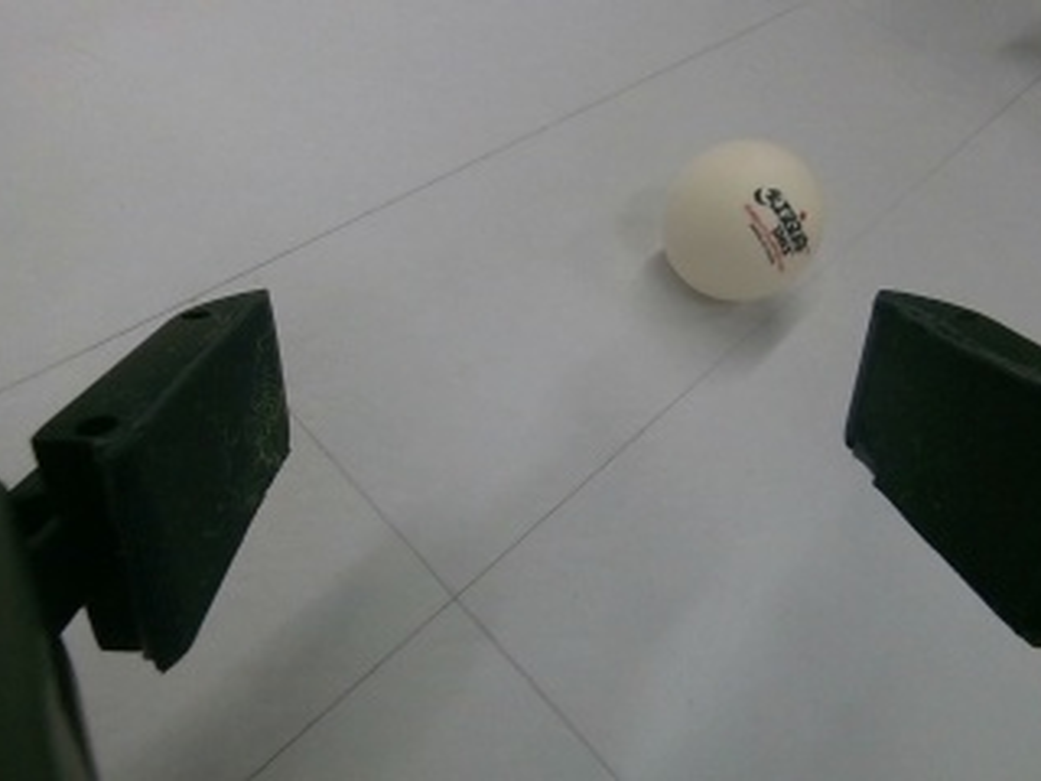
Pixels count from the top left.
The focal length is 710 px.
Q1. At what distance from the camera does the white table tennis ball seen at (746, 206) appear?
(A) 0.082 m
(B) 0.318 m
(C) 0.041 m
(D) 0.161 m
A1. (D)

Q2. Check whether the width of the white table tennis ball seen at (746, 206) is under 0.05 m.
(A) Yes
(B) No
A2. (A)

